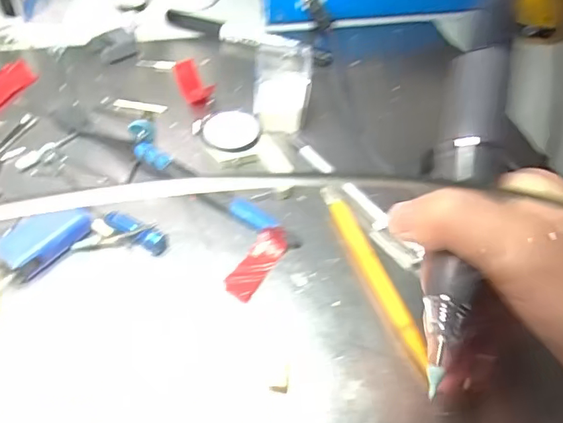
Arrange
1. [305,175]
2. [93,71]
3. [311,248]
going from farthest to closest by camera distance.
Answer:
1. [93,71]
2. [305,175]
3. [311,248]

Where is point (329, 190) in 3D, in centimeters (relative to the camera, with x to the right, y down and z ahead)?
(2.9, -1.3, 30.5)

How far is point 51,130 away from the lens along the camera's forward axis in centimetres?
33.4

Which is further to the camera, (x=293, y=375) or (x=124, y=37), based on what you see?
(x=124, y=37)

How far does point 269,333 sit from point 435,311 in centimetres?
9.0

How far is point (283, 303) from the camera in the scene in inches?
10.27

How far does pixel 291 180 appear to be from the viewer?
12.35 inches

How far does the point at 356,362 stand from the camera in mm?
242

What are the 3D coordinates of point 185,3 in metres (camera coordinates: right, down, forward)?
(-0.085, -0.184, 0.447)

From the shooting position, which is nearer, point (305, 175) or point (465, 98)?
point (465, 98)

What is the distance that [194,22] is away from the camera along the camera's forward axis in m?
0.413

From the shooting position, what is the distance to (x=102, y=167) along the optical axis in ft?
1.033

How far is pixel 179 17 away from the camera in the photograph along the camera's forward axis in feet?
1.360

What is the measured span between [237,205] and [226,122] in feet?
0.214

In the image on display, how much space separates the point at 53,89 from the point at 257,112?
0.149 meters

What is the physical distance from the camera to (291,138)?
341mm

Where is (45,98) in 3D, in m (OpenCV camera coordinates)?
(-0.165, -0.079, 0.352)

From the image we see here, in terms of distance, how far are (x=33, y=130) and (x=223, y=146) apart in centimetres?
12.6

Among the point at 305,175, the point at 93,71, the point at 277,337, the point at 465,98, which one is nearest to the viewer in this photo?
the point at 465,98

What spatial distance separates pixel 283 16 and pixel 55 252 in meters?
0.278

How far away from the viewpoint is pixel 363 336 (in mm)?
251

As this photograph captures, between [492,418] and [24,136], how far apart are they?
32.1 centimetres

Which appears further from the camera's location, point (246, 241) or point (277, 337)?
point (246, 241)
